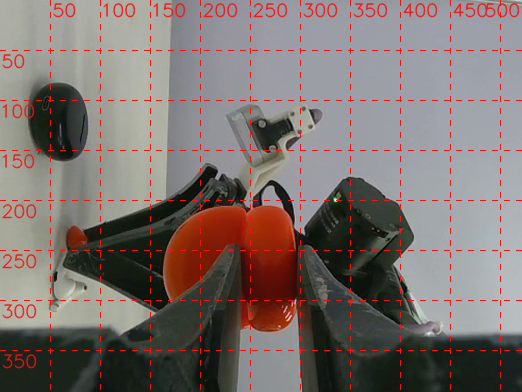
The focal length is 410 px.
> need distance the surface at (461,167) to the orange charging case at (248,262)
846 millimetres
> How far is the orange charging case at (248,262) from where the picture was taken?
141 millimetres.
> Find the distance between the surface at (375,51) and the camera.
824 millimetres or so.
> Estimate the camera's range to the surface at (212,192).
The depth is 282 millimetres.
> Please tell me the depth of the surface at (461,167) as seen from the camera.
Estimated at 859 millimetres.
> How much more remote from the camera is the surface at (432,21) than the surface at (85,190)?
Depth difference is 483 millimetres.
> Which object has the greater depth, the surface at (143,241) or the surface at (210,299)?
That would be the surface at (143,241).
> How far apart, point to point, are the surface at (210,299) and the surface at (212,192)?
It's about 190 millimetres.
